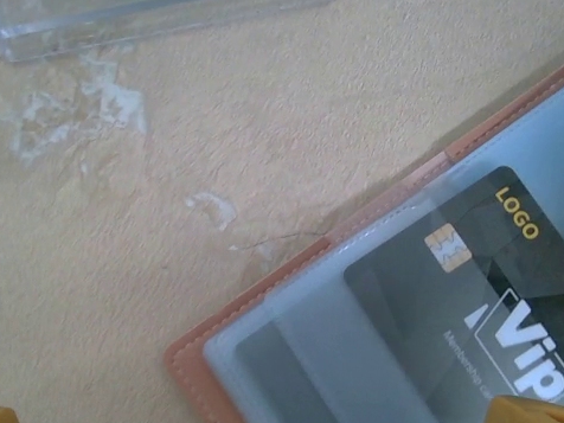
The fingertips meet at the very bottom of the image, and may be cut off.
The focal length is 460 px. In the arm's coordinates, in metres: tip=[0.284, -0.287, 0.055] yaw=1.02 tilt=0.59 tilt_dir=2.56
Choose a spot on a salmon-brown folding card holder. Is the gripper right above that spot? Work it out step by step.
Salmon-brown folding card holder: pixel (344, 380)
Going straight down, the gripper lands at: (244, 398)
Error right in the picture ≈ 0.025 m
Error up in the picture ≈ 0.005 m
Picture right, in the arm's axes = (cos(yaw), sin(yaw)) = (cos(1.02), sin(1.02)) = (0.523, 0.852)
Picture up, in the arm's axes = (-sin(yaw), cos(yaw)) = (-0.852, 0.523)
Move = error right * picture right + error up * picture up = 0.025 * (0.523, 0.852) + 0.005 * (-0.852, 0.523) = (0.009, 0.024) m
Goal = tip + move = (0.284, -0.287) + (0.009, 0.024) = (0.293, -0.263) m
Length of the move = sqrt(0.009^2 + 0.024^2) = 0.026 m
Lined up (within 0.02 m)? 0.026 >= 0.02, so no
